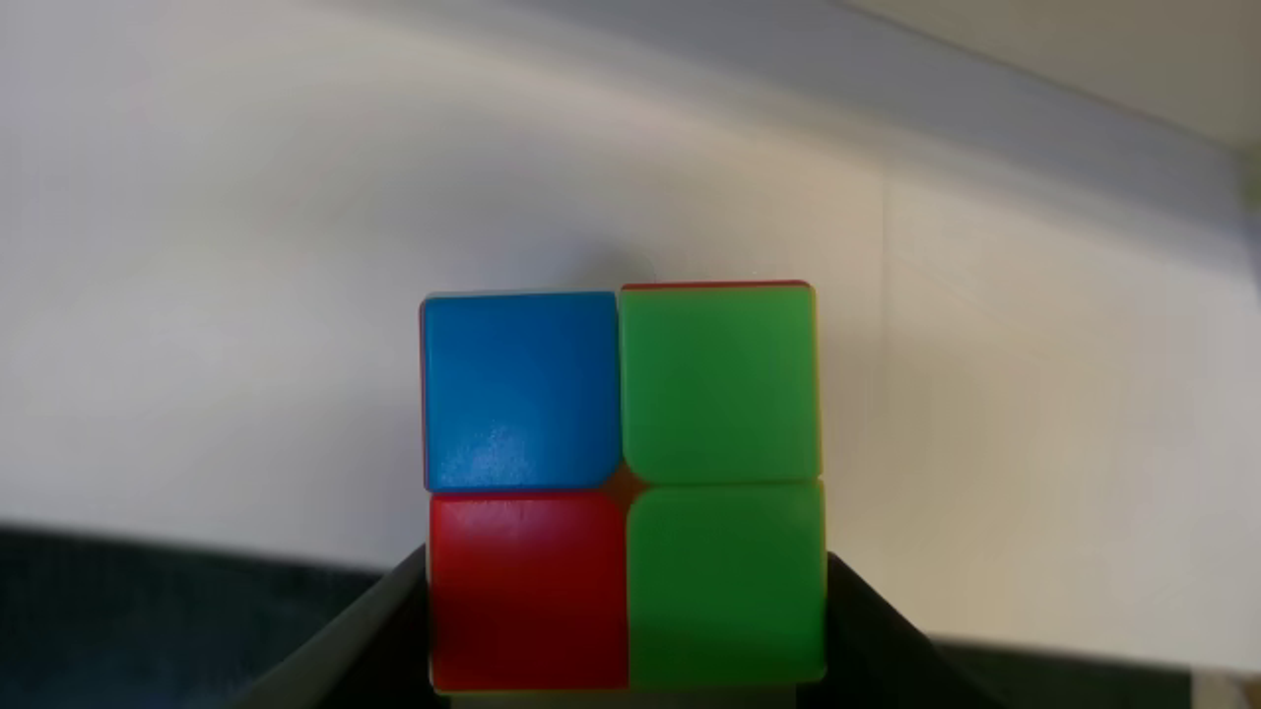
How wide does the small colour cube at (x=519, y=351) measure?
[1] 4.9 centimetres
[2] 1.1 centimetres
[3] 2.4 centimetres

3

What's the depth to the small colour cube at (x=519, y=351)?
[1] 7.9 centimetres
[2] 4.3 centimetres
[3] 14.2 centimetres

1

